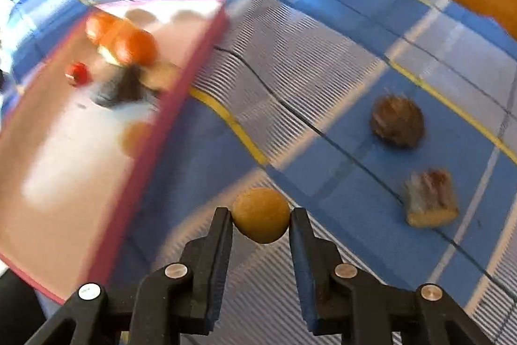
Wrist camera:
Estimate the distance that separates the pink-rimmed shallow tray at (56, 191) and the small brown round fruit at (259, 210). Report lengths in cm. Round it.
19 cm

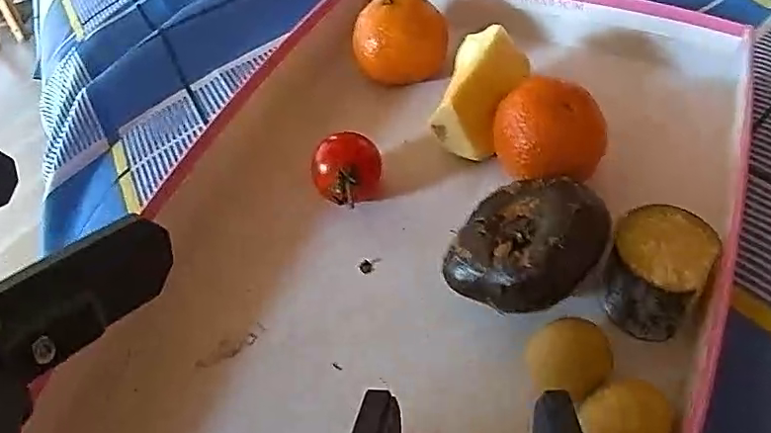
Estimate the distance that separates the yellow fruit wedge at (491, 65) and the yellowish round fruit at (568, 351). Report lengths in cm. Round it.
11 cm

